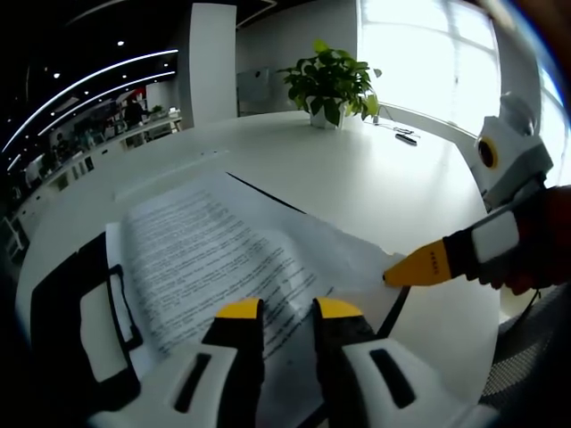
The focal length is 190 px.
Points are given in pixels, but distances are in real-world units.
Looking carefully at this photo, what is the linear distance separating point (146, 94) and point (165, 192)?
6.466 meters

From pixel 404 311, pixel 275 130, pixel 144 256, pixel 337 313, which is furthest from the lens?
pixel 275 130

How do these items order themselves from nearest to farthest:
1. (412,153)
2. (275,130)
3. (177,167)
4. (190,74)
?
1. (177,167)
2. (412,153)
3. (275,130)
4. (190,74)

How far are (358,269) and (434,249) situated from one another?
0.217 ft

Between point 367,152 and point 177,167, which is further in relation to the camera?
point 367,152

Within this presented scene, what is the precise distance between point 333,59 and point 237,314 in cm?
77.1

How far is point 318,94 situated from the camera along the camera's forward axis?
55.7 cm

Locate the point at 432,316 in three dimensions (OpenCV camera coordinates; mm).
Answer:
(121, 86, 104)

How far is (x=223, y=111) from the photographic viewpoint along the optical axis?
96.45 inches

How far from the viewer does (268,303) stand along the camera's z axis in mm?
119

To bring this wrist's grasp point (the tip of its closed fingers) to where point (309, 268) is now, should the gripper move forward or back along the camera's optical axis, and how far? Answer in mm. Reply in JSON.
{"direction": "forward", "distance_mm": 28}

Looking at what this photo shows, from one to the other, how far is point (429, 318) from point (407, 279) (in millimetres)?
60

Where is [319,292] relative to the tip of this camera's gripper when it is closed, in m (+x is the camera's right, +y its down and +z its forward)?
(0.019, -0.003, 0.010)

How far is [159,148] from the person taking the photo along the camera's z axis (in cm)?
53.5

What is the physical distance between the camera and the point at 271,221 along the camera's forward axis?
0.634 feet

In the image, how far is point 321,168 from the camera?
328 mm

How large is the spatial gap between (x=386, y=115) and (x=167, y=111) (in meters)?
4.497

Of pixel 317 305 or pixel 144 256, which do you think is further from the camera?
pixel 144 256

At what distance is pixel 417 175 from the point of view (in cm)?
33.2

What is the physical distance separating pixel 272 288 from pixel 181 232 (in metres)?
0.116

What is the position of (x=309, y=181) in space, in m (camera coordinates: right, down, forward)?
(0.033, -0.050, 0.286)

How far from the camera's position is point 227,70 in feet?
6.855

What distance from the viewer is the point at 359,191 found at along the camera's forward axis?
0.264 meters

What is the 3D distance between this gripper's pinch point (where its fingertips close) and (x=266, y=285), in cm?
2.6

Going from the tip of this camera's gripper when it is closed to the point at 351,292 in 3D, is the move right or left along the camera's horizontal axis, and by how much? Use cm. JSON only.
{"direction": "right", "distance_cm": 4.3}

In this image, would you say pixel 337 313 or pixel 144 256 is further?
pixel 144 256

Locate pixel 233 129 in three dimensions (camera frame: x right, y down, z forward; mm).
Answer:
(-212, -328, 659)
